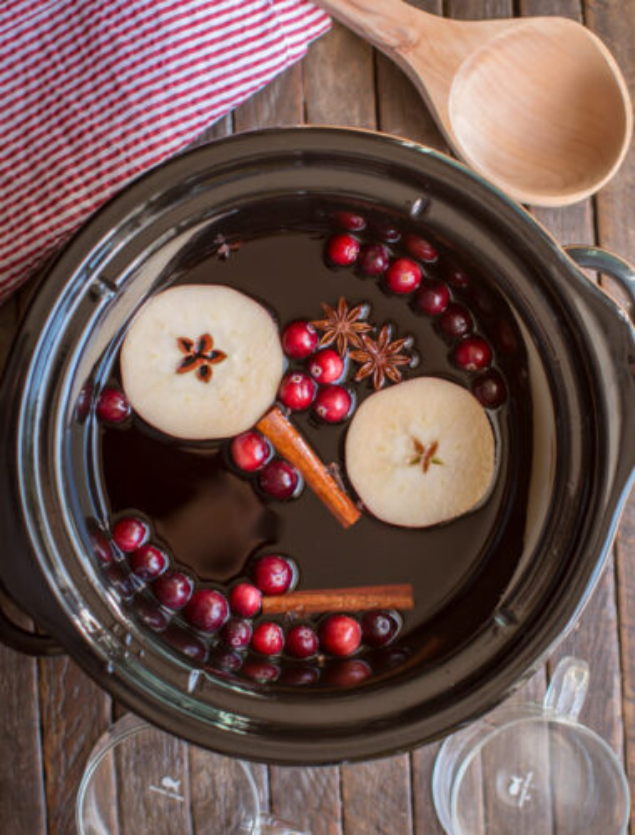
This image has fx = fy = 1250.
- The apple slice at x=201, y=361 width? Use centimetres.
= 7.5
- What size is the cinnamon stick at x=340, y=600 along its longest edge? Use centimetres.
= 7.1
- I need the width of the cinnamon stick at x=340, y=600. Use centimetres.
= 1.0
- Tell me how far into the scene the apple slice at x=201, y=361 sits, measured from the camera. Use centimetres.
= 58.0
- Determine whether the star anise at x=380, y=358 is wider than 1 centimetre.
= yes
